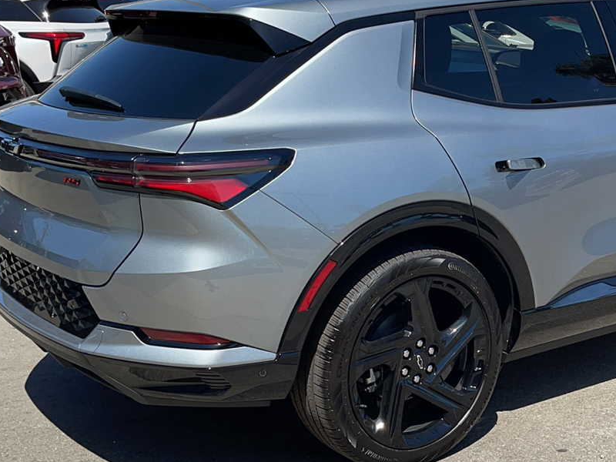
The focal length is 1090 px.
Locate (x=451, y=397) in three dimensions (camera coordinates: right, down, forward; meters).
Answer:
(0.53, 0.62, 4.01)

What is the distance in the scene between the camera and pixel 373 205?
364 centimetres

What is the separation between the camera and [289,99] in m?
3.65

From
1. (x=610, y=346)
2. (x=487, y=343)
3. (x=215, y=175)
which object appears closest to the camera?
(x=215, y=175)

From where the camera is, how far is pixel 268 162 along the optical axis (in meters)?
3.50

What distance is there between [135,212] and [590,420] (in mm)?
2061

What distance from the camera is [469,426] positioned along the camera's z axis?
4.09m

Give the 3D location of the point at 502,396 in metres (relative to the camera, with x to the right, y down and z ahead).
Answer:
(0.85, 0.72, 4.68)

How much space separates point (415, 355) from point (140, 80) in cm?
141

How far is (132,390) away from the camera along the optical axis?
370 centimetres

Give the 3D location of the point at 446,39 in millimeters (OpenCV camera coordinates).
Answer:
(525, -723, 4076)

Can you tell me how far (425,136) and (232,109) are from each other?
71 cm

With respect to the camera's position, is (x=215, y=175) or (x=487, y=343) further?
(x=487, y=343)

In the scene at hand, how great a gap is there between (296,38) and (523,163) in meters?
0.97

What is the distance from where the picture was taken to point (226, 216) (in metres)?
3.45

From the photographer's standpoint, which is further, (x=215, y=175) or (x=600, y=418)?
(x=600, y=418)

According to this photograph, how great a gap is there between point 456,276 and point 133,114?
1.27m

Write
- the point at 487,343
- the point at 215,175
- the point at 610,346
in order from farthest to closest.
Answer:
the point at 610,346, the point at 487,343, the point at 215,175

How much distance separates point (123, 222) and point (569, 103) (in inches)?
72.3

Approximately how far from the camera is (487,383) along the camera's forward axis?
162 inches

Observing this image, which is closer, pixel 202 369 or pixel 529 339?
pixel 202 369

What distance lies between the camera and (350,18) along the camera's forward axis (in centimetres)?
390

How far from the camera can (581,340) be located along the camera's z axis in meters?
4.55
